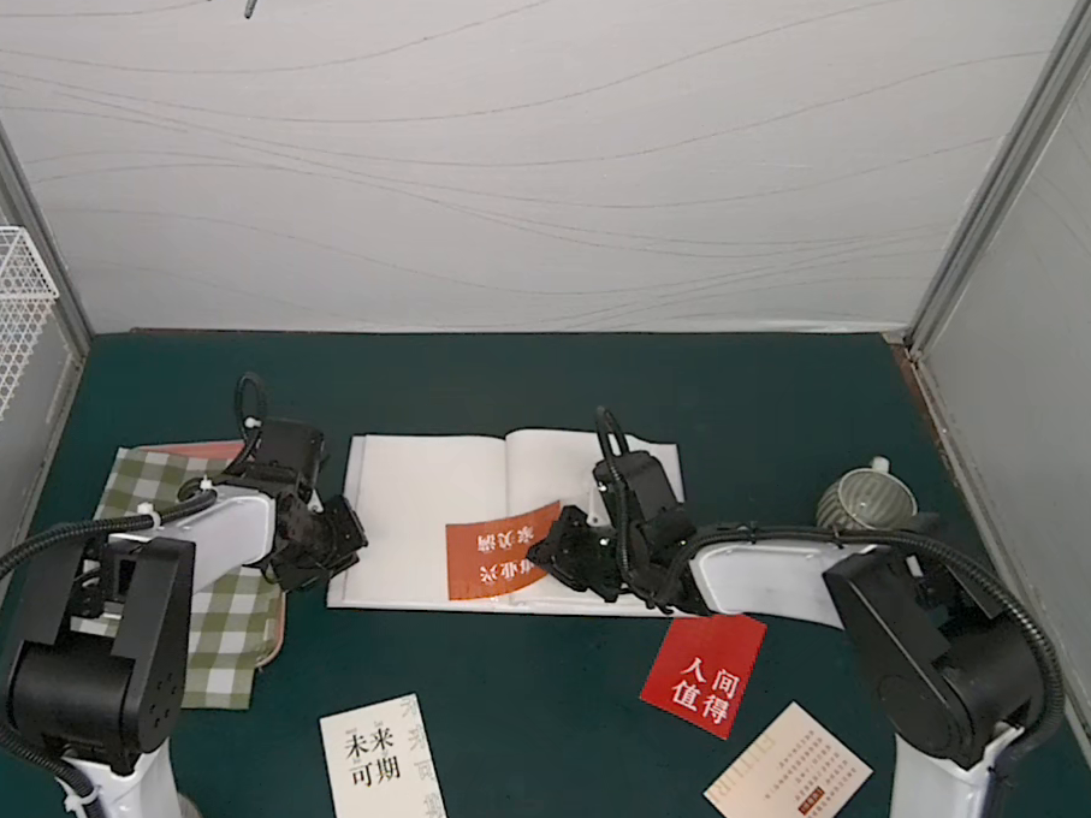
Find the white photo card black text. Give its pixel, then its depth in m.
(387, 799), 0.844 m
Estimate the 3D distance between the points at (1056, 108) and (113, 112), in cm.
105.0
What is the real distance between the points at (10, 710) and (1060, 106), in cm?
114.4
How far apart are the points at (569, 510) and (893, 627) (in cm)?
40.0
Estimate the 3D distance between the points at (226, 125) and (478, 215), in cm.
32.2
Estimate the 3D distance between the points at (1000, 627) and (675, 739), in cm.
41.7
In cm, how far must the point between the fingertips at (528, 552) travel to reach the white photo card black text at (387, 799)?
29.5
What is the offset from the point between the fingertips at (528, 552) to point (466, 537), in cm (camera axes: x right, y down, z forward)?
-7.0, -1.3, 3.3
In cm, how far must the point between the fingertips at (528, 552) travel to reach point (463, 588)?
8.3
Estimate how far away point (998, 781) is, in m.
0.553
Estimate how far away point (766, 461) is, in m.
1.100
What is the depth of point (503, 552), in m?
1.006
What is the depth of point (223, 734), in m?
0.898
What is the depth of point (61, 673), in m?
0.513
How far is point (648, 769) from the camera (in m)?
0.859
